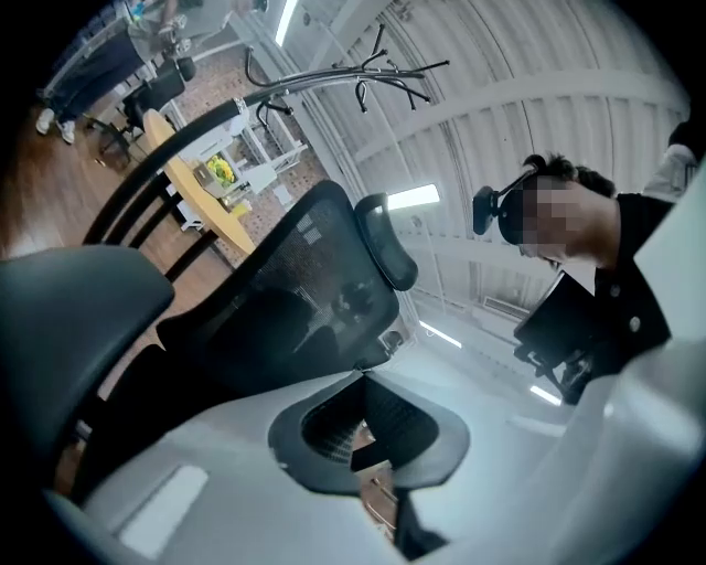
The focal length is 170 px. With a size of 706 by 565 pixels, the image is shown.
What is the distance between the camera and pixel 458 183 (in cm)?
150.4

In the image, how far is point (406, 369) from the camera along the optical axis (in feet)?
11.937

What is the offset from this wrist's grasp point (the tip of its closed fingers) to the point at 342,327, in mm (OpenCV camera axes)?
(-44, 64, 346)

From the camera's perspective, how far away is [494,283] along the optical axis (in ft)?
6.135

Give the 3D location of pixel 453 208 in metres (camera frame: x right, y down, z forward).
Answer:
(1.192, -0.937, 1.746)

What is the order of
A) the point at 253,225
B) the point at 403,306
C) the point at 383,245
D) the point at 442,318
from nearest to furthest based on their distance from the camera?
the point at 383,245
the point at 253,225
the point at 442,318
the point at 403,306

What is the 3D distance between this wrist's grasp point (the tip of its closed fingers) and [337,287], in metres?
0.324

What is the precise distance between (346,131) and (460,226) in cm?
212.6

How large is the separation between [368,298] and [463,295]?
2.614 metres

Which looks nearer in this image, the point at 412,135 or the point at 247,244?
the point at 247,244

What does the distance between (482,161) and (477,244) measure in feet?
3.081

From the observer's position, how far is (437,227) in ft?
6.994

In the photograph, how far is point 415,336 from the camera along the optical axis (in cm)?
408.7

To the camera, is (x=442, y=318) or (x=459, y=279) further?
(x=442, y=318)

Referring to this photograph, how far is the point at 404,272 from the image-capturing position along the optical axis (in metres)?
0.554

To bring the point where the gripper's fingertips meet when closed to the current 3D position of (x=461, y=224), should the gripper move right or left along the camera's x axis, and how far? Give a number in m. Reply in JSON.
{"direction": "right", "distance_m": 1.313}

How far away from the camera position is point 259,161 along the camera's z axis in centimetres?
179.1

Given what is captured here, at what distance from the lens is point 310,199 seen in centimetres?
34.3

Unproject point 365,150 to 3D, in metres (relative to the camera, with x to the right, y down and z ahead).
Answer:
(0.136, -1.821, 1.891)

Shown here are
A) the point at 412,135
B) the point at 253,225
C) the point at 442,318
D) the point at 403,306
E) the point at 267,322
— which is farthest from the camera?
the point at 403,306

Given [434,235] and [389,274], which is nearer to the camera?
[389,274]

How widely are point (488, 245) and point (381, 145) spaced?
1.757 metres

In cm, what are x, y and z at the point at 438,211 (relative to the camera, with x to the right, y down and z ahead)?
(108.7, -97.1, 195.3)

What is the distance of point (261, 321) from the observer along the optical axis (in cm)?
30.8

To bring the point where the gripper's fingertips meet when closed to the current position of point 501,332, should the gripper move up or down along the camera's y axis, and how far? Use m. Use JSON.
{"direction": "down", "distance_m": 0.627}

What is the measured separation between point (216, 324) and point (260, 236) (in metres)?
2.256

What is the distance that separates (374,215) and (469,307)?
2.606 meters
